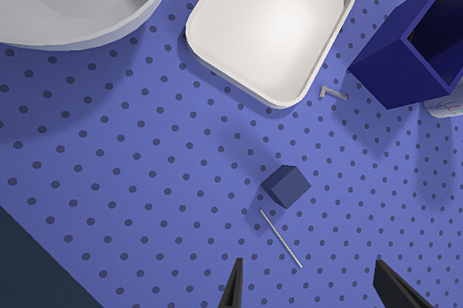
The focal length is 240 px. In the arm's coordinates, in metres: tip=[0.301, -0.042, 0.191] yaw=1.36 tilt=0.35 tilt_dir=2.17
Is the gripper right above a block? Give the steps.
Block: at (285, 185)
Spot straight below the gripper: (244, 205)
Offset right in the image ≈ 0.031 m
Offset up in the image ≈ 0.026 m
Image right, in the arm's axes = (cos(yaw), sin(yaw)) = (cos(1.36), sin(1.36)) = (0.209, 0.978)
Image up, in the arm's axes = (-sin(yaw), cos(yaw)) = (-0.978, 0.209)
Move = offset right × image right + offset up × image up = 0.031 × (0.209, 0.978) + 0.026 × (-0.978, 0.209) = (-0.019, 0.036) m
Goal = tip + move = (0.301, -0.042) + (-0.019, 0.036) = (0.282, -0.006) m
Length of the move = √((-0.019)² + 0.036²) = 0.041 m
Lined up (within 0.02 m)? 0.041 ≥ 0.02, so no
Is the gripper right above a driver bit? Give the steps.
Driver bit: at (280, 237)
Spot straight below the gripper: (244, 205)
Offset right in the image ≈ 0.039 m
Offset up in the image ≈ -0.036 m
Image right, in the arm's axes = (cos(yaw), sin(yaw)) = (cos(1.36), sin(1.36)) = (0.209, 0.978)
Image up, in the arm's axes = (-sin(yaw), cos(yaw)) = (-0.978, 0.209)
Move = offset right × image right + offset up × image up = 0.039 × (0.209, 0.978) + (-0.036) × (-0.978, 0.209) = (0.043, 0.031) m
Goal = tip + move = (0.301, -0.042) + (0.043, 0.031) = (0.344, -0.011) m
Length of the move = √(0.043² + 0.031²) = 0.053 m
Lined up (within 0.02 m)? 0.053 ≥ 0.02, so no
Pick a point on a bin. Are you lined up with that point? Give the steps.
Bin: at (434, 39)
Spot straight below the gripper: (244, 205)
Offset right in the image ≈ 0.236 m
Offset up in the image ≈ 0.206 m
Image right, in the arm's axes = (cos(yaw), sin(yaw)) = (cos(1.36), sin(1.36)) = (0.209, 0.978)
Image up, in the arm's axes = (-sin(yaw), cos(yaw)) = (-0.978, 0.209)
Move = offset right × image right + offset up × image up = 0.236 × (0.209, 0.978) + 0.206 × (-0.978, 0.209) = (-0.152, 0.274) m
Goal = tip + move = (0.301, -0.042) + (-0.152, 0.274) = (0.149, 0.232) m
Length of the move = √((-0.152)² + 0.274²) = 0.313 m
Lined up (within 0.02 m)? 0.313 ≥ 0.02, so no
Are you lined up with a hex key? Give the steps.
Hex key: at (331, 92)
Spot straight below the gripper: (244, 205)
Offset right in the image ≈ 0.100 m
Offset up in the image ≈ 0.131 m
Image right, in the arm's axes = (cos(yaw), sin(yaw)) = (cos(1.36), sin(1.36)) = (0.209, 0.978)
Image up, in the arm's axes = (-sin(yaw), cos(yaw)) = (-0.978, 0.209)
Move = offset right × image right + offset up × image up = 0.100 × (0.209, 0.978) + 0.131 × (-0.978, 0.209) = (-0.107, 0.125) m
Goal = tip + move = (0.301, -0.042) + (-0.107, 0.125) = (0.194, 0.083) m
Length of the move = √((-0.107)² + 0.125²) = 0.165 m
Lined up (within 0.02 m)? 0.165 ≥ 0.02, so no
